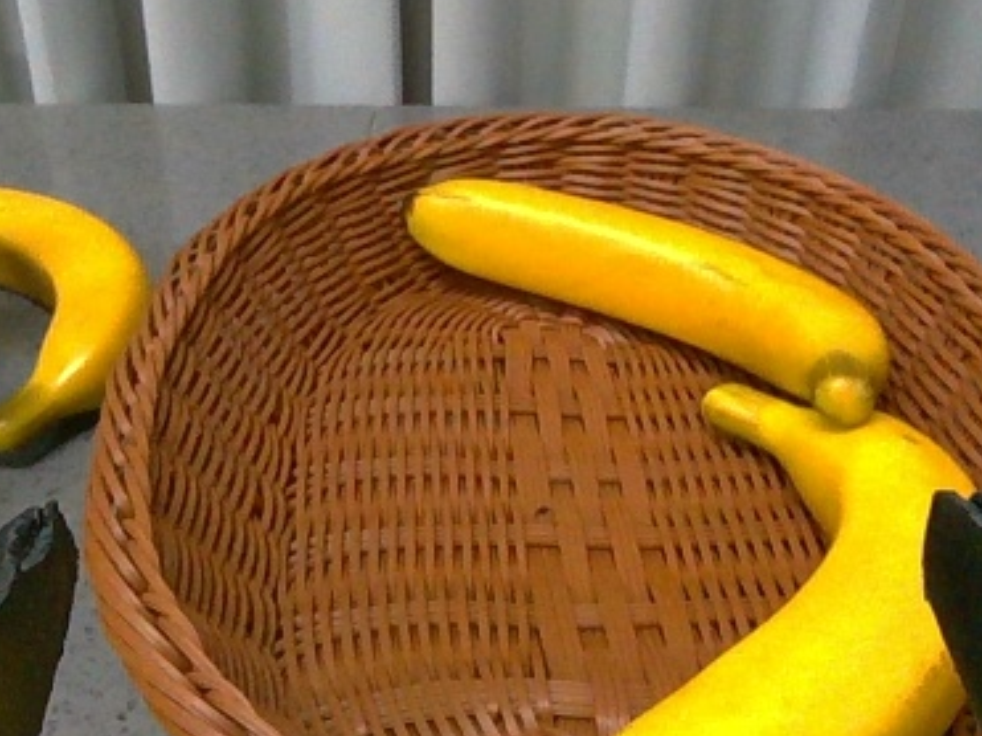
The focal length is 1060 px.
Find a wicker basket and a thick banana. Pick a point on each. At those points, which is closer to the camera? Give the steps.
Wicker basket: at (419, 514), depth ≈ 31.5 cm
Thick banana: at (708, 289), depth ≈ 35.6 cm
Compare the depths: 31.5 < 35.6
Closer to the camera: wicker basket
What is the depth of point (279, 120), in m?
0.626
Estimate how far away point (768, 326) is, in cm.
33.9
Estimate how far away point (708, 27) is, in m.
0.637
